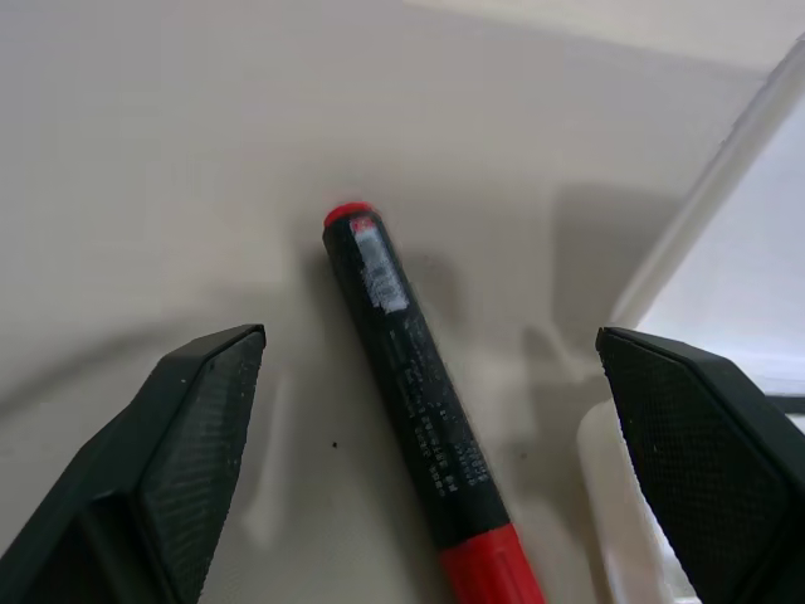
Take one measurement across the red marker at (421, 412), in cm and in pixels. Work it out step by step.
Actual size ≈ 1.6 cm
Edge pixels: (392, 426), (458, 397)
Size in the image = sqrt((458 - 392)^2 + (426 - 397)^2) = 72 px
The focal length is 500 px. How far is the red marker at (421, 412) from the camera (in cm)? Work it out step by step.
Distance from the camera = focal length * actual size / size in the image = 500 * 1.6 / 72 = 11.1 cm
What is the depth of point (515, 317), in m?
0.138
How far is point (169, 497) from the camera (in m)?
0.061
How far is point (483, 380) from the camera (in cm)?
12.7
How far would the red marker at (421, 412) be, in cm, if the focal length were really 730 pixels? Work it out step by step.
Distance from the camera = focal length * actual size / size in the image = 730 * 1.6 / 72 = 16.2 cm
